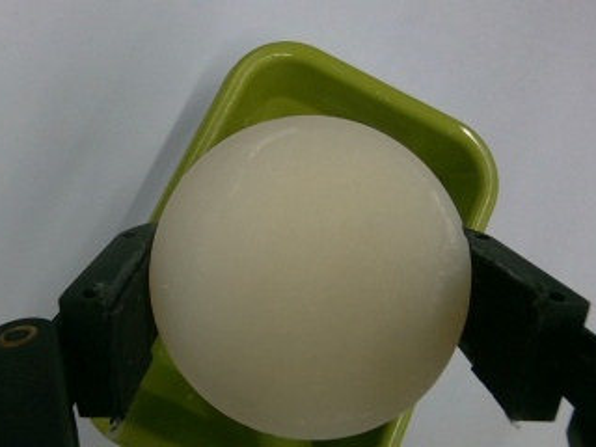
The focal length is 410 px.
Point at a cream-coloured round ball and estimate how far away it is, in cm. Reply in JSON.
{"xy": [310, 269], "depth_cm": 7.4}
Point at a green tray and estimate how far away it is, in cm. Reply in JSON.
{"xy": [287, 81], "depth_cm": 13.6}
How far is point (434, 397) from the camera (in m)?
0.154
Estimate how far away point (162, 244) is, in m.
0.079
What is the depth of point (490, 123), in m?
0.171
